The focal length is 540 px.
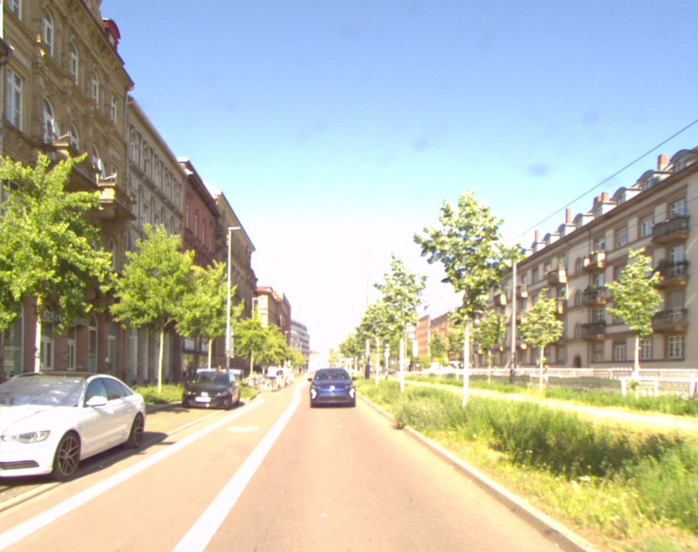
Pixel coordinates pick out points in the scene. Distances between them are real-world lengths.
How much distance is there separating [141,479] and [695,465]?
7508 mm

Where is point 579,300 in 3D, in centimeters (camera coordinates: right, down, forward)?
(2234, 275, 5471)

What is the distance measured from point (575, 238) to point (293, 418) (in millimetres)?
46984

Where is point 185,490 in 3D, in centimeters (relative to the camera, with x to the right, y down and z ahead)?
(-228, 294, 692)

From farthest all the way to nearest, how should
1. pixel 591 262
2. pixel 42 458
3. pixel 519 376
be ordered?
pixel 591 262 > pixel 519 376 > pixel 42 458

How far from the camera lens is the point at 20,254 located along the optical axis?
1115cm

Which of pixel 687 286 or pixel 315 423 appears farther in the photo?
pixel 687 286

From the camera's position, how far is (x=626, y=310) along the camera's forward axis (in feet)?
76.4

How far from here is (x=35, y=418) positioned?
7.12 metres

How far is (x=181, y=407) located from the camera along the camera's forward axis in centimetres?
2002

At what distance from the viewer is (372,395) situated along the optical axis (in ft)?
82.0

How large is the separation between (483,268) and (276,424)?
7249 mm

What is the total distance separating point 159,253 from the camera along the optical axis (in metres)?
22.6

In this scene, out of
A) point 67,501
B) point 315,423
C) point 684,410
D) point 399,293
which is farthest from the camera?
point 399,293

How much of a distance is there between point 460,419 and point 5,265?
10.5m

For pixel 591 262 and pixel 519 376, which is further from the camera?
pixel 591 262

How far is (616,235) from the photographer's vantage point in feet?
160

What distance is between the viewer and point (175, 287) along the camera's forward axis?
70.9ft

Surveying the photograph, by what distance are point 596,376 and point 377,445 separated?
20.6 m

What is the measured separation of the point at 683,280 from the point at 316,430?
1341 inches

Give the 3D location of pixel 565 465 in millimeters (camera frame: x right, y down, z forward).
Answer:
(3438, 3047, 8436)

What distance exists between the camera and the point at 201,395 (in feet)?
62.1
